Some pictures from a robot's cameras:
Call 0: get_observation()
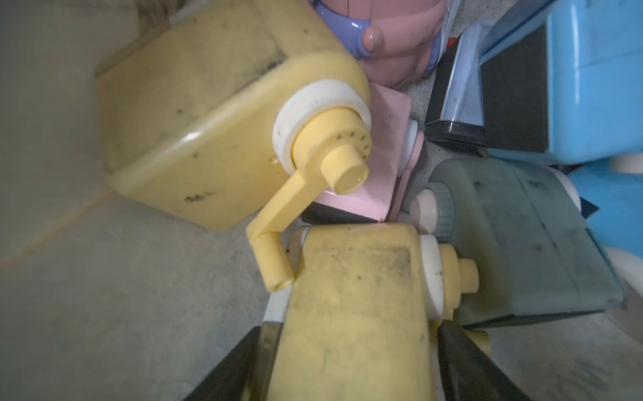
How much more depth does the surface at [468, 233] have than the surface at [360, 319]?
2.5 cm.
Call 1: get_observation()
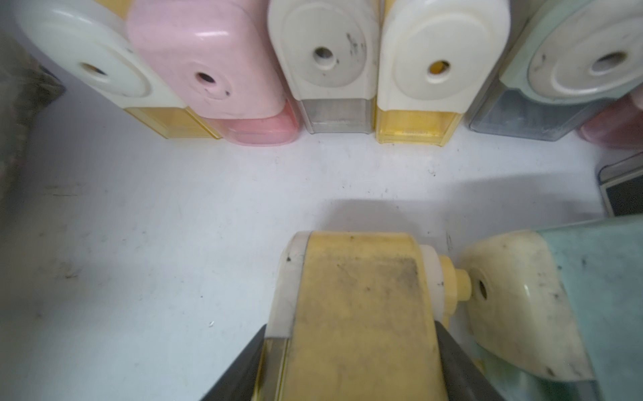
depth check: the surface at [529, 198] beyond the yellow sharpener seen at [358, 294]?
Yep.
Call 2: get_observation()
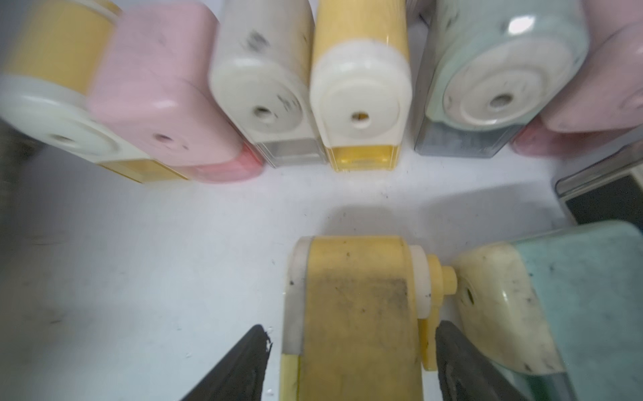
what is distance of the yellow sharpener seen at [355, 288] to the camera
10.0 cm.
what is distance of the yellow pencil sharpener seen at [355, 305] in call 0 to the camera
8.2 cm.
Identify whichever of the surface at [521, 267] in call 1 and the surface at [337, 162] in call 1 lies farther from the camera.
The surface at [337, 162] in call 1.
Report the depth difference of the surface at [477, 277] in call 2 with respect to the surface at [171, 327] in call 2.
-4.2 cm.
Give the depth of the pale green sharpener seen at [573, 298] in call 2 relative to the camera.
9.2 cm.
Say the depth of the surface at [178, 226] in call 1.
15.6 cm.
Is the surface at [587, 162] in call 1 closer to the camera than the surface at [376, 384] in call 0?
Nope.
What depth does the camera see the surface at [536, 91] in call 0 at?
8.7 cm.
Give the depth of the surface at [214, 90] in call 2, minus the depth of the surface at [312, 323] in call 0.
2.4 cm.
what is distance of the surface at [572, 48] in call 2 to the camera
8.6 cm.
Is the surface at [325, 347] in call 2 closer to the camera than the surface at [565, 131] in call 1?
Yep.
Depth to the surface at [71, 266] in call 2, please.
17.1 cm.
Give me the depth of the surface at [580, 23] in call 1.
8.3 cm.
